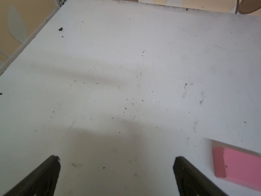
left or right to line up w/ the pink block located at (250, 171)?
right
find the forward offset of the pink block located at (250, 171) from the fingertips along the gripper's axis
0.4 inches
